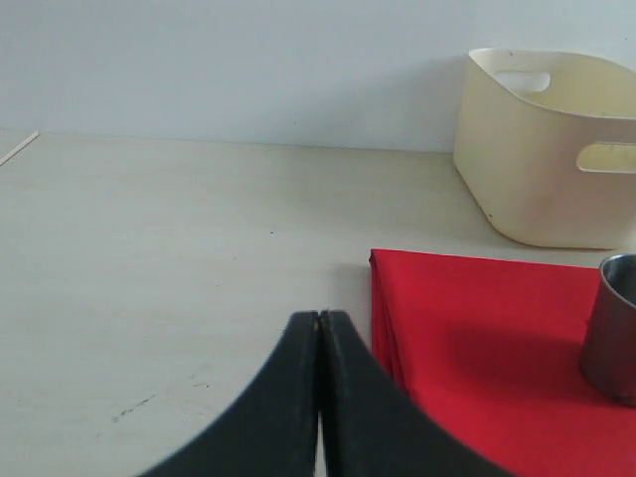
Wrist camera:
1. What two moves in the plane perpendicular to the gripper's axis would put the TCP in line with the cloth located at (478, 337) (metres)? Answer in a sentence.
Move 0.114 m to the right and 0.131 m down.
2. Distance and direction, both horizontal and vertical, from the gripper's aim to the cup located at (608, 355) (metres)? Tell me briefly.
0.180 m to the right and 0.116 m down.
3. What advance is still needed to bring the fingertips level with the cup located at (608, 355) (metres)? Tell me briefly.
Still 0.156 m.
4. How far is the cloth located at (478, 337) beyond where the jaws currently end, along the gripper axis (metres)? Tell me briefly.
0.197 m from the fingertips.
